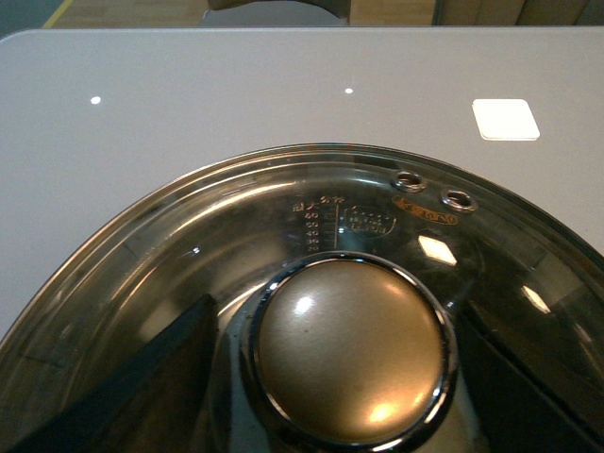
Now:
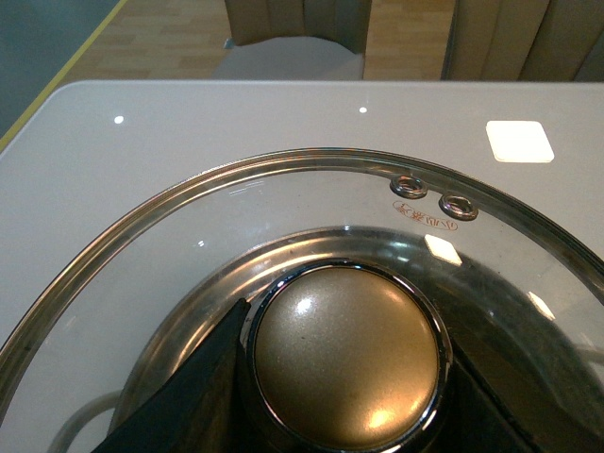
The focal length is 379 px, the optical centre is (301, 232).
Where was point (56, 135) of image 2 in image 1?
[1, 87]
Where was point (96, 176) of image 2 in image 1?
[48, 130]
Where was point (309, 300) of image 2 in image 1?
moved
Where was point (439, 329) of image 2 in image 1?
on the gripper
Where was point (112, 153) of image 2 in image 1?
[67, 105]
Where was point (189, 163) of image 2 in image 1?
[154, 115]
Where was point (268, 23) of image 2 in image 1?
out of view
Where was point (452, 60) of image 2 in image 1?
[443, 18]
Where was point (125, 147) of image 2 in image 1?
[81, 99]
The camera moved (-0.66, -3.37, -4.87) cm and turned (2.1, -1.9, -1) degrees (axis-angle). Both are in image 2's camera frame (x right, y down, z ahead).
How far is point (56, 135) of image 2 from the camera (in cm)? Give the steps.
In image 1: (1, 87)
Lens distortion: small
Without the rotation = (1, 87) rotated by (-2.1, 1.9, 1) degrees = (27, 101)
Shift in y = 101 - 135 = -34 px
Pixels from centre = 101 - 232 = -131 px
Depth = (focal length * move down - pixels from centre * move ahead) / shift = (379 * (-3.37) - (-131) * (-4.87)) / (-34) = (-1277.23 - 637.97) / (-34) = -1915.2 / (-34) = 56.3 cm
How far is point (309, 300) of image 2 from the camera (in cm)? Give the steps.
In image 1: it moved, so can't triangulate
Estimated depth ≈ 8.4 cm
